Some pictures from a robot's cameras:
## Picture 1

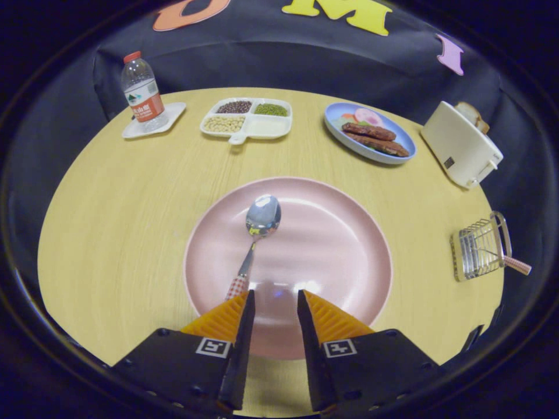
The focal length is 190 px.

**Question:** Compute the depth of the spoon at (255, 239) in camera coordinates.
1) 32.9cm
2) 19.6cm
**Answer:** 2) 19.6cm

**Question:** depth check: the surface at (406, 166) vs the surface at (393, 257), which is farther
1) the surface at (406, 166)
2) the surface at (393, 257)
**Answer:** 1) the surface at (406, 166)

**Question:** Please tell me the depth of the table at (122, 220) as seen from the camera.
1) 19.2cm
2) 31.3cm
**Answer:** 1) 19.2cm

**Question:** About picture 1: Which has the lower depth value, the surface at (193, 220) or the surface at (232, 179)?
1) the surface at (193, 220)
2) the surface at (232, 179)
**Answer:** 1) the surface at (193, 220)

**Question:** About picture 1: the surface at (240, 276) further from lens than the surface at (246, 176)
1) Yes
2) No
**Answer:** 2) No

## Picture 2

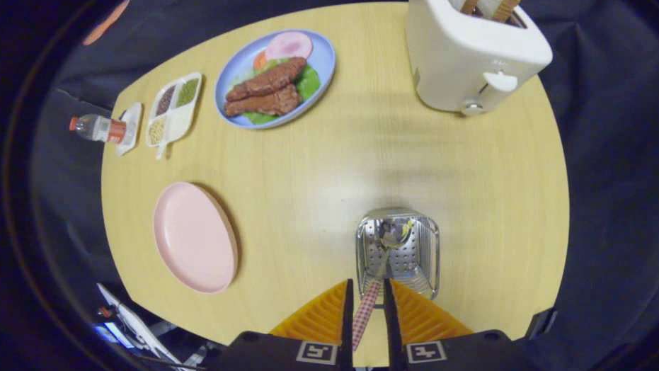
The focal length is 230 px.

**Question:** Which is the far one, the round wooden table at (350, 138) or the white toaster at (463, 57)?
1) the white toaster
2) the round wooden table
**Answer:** 2) the round wooden table

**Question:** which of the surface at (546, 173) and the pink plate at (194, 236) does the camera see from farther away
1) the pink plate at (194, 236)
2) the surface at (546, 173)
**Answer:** 1) the pink plate at (194, 236)

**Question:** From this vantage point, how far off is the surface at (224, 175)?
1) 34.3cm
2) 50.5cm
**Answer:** 1) 34.3cm

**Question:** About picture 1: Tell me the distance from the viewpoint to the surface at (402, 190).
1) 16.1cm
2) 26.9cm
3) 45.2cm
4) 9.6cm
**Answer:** 2) 26.9cm

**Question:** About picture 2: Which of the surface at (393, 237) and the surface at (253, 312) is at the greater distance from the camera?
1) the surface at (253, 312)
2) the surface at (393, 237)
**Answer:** 1) the surface at (253, 312)

